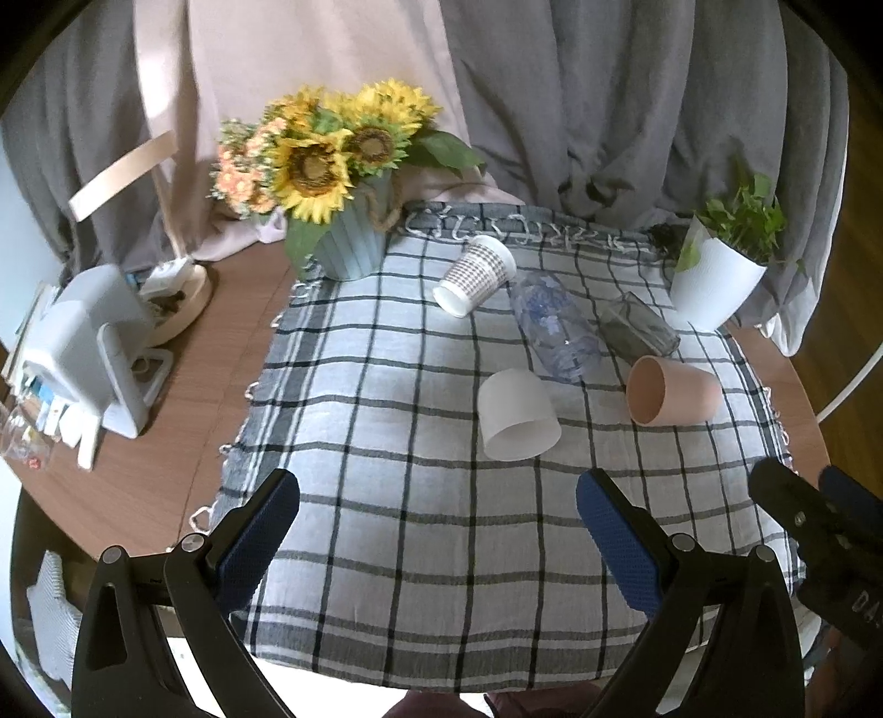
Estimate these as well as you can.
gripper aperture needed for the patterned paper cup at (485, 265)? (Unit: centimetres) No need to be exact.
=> 6
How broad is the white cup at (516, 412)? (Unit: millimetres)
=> 63
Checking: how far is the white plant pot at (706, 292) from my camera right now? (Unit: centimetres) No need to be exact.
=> 37
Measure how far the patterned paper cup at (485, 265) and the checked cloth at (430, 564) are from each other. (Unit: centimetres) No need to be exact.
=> 33
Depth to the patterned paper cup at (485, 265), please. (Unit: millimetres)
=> 391
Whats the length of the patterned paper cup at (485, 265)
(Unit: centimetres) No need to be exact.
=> 11
